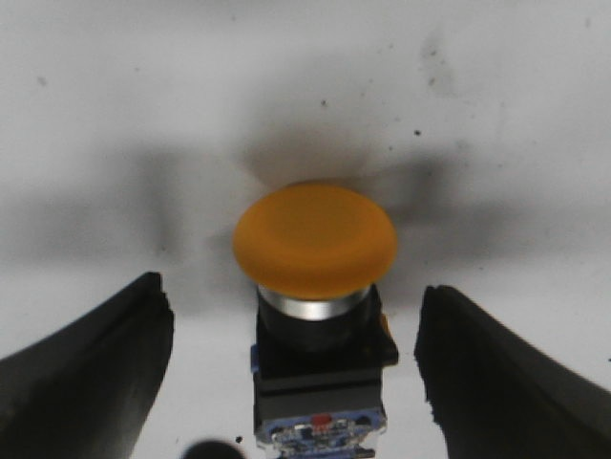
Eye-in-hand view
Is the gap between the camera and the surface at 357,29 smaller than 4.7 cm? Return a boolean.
false
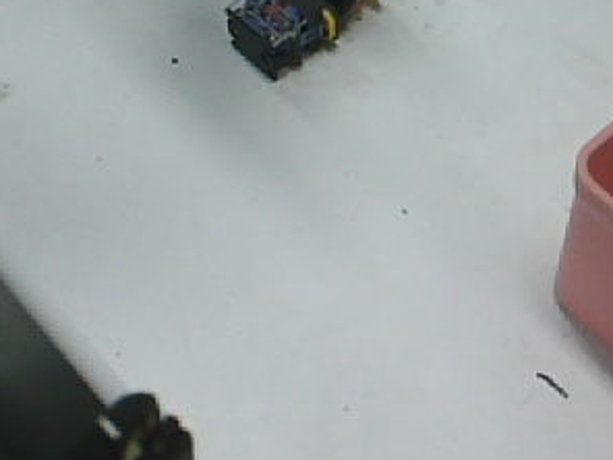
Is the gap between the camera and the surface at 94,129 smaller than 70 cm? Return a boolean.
true
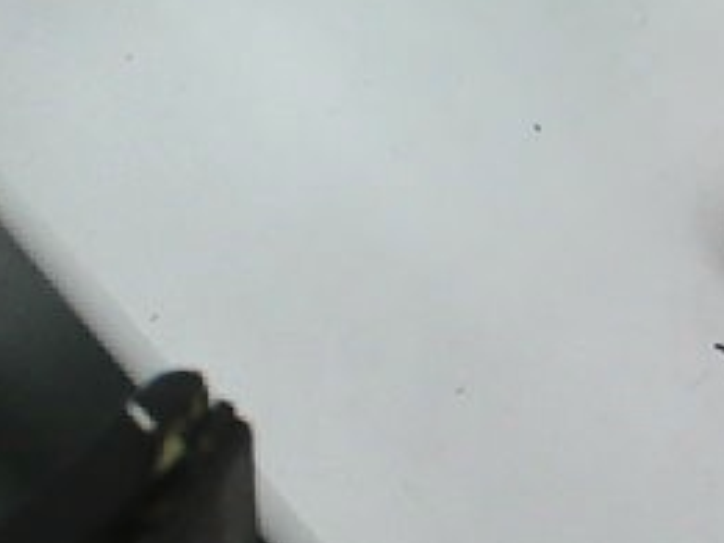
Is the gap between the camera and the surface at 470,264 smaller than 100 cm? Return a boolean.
true
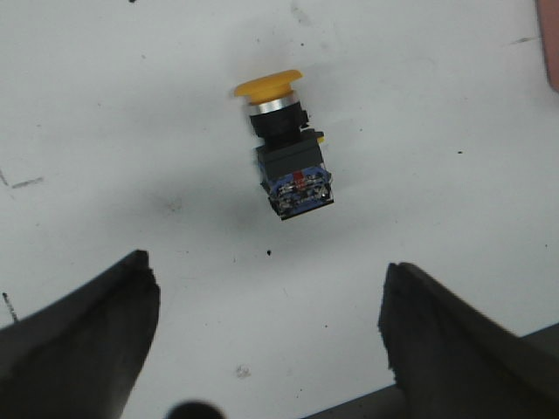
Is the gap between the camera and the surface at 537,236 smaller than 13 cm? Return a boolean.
false
